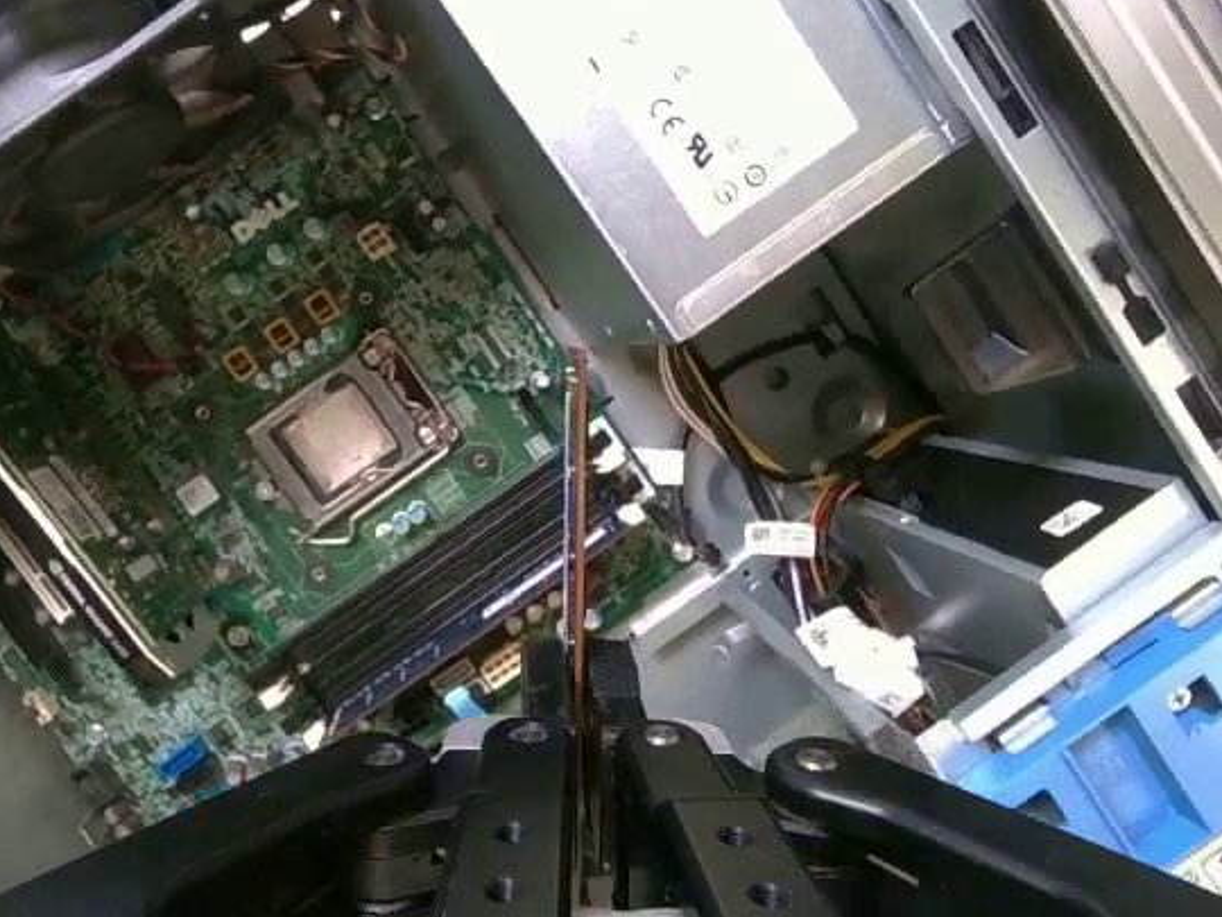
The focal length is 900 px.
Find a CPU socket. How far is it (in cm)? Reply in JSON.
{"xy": [363, 426], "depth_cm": 33.5}
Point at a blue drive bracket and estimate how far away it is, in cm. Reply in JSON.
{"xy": [1128, 770], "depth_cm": 20.0}
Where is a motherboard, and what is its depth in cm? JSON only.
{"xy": [222, 472], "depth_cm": 33.9}
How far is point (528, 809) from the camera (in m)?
0.099
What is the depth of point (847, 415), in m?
0.358
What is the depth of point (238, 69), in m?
0.234
